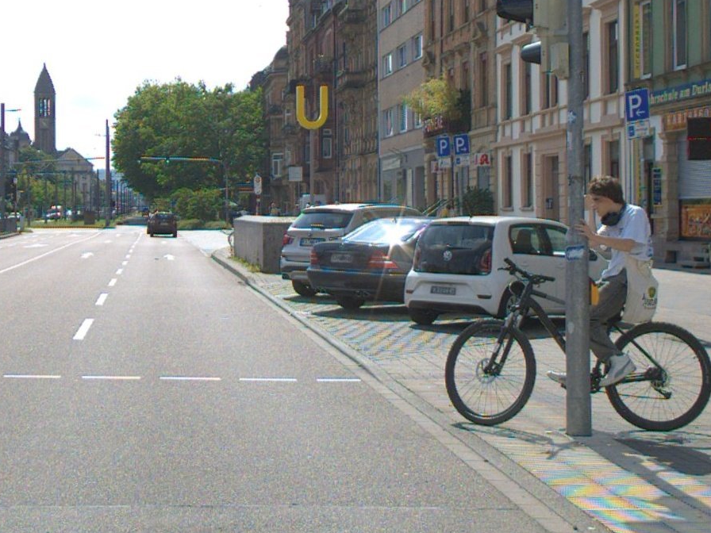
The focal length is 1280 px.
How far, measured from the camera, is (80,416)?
9226 mm

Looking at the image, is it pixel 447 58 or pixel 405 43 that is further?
pixel 405 43

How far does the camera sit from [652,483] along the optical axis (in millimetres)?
7435

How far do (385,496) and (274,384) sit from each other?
15.7ft

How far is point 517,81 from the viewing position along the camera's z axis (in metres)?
49.6

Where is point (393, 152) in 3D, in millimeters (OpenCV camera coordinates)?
(2170, -6247, 74355)

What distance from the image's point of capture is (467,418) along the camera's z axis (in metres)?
9.67

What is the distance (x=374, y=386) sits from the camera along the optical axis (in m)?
11.4

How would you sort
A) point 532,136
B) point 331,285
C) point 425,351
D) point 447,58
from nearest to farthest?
point 425,351, point 331,285, point 532,136, point 447,58

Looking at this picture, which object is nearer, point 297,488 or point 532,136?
point 297,488

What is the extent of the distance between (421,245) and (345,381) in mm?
6410

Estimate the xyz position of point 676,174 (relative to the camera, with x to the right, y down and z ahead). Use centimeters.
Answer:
(864, -241, 3580)

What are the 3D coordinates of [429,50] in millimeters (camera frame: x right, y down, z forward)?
(3645, -10151, 63409)

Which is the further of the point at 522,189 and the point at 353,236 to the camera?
the point at 522,189

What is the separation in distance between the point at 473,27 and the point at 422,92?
18.6 ft

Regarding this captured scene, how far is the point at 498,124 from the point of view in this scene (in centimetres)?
5227

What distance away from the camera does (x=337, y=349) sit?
14579 mm

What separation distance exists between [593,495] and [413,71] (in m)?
62.2

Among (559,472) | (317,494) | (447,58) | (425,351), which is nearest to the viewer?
(317,494)

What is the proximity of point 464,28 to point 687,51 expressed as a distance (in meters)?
23.7

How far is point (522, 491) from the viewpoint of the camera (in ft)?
23.4

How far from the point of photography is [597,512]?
6631 mm

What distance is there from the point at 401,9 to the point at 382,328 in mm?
57711
